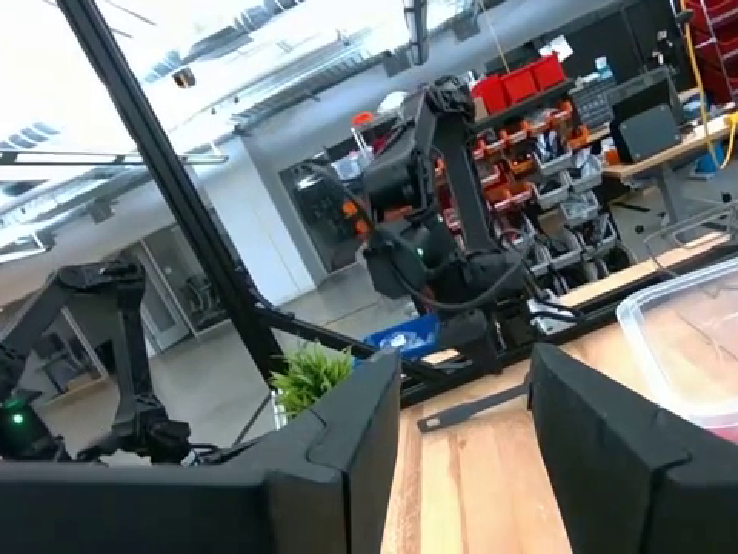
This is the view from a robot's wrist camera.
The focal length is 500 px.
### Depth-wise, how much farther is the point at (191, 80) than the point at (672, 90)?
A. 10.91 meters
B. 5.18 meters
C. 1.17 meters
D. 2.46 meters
D

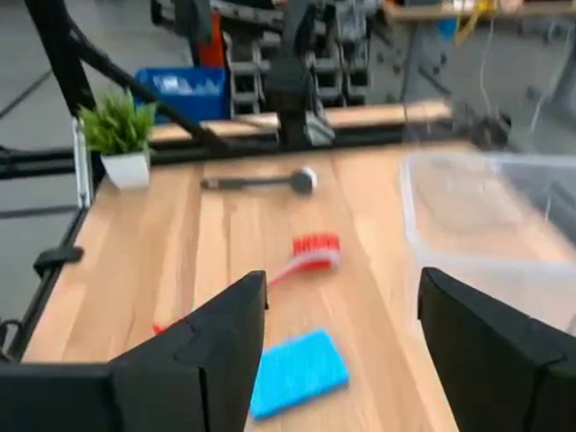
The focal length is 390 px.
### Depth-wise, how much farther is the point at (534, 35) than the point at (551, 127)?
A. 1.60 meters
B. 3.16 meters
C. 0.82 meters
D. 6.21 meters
A

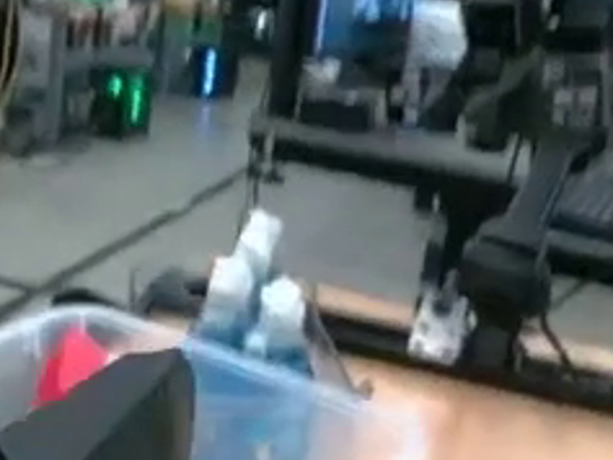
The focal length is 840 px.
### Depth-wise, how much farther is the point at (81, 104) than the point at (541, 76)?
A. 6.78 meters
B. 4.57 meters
B

